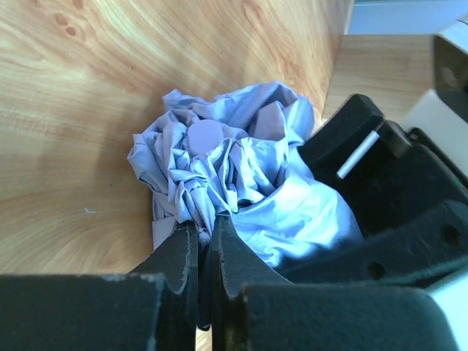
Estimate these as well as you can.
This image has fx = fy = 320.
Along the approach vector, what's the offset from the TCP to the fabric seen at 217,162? around 0.9 centimetres
